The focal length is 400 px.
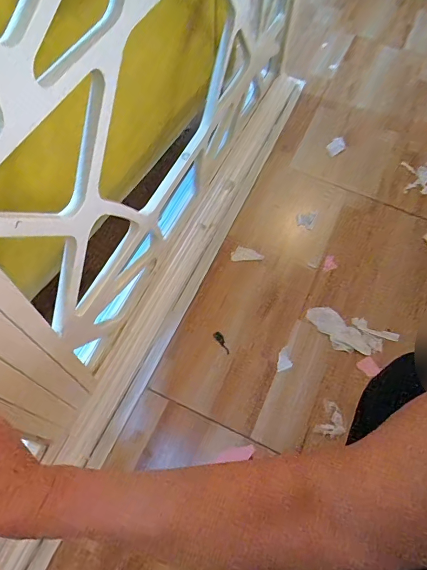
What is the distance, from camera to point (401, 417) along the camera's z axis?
323 mm

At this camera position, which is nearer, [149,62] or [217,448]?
[217,448]

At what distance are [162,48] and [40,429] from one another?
650 millimetres

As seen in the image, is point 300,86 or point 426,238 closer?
point 426,238

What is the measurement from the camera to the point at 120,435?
640mm

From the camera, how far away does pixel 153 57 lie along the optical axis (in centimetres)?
73.2

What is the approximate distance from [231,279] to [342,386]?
0.974 feet

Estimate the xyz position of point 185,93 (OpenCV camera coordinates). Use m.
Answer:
(-0.057, -0.389, 0.809)

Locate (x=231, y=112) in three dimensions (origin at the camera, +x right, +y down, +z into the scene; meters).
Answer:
(0.035, -0.339, 0.784)

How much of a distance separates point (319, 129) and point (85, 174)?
3.753 ft

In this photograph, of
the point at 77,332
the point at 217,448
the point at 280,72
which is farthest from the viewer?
the point at 280,72

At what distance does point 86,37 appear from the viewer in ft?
1.338

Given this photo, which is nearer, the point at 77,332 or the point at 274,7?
the point at 77,332

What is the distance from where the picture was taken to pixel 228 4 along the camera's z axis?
629 millimetres

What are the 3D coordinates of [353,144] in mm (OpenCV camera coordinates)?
(526, -528, 1493)

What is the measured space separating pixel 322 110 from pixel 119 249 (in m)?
0.991

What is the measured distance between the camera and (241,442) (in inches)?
26.14

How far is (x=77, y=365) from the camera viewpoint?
1.857ft

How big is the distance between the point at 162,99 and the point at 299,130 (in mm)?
717

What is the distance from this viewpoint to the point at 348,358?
0.763 m

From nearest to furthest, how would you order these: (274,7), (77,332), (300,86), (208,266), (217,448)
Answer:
(77,332), (217,448), (208,266), (274,7), (300,86)

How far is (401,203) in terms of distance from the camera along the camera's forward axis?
41.18 inches

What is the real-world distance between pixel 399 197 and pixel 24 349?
3.257ft
